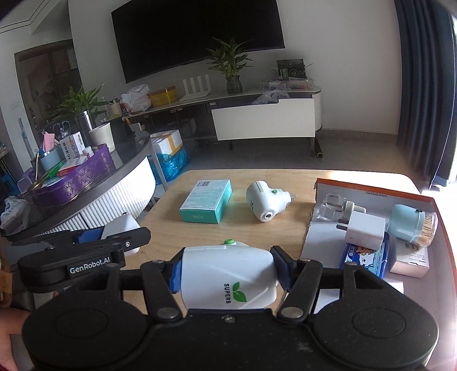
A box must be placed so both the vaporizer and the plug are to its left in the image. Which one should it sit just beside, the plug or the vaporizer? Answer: the plug
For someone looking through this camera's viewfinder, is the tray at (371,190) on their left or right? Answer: right
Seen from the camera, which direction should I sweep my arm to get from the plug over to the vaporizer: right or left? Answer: left
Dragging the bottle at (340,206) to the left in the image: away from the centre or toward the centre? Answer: toward the centre
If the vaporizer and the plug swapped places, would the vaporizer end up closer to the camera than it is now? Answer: yes
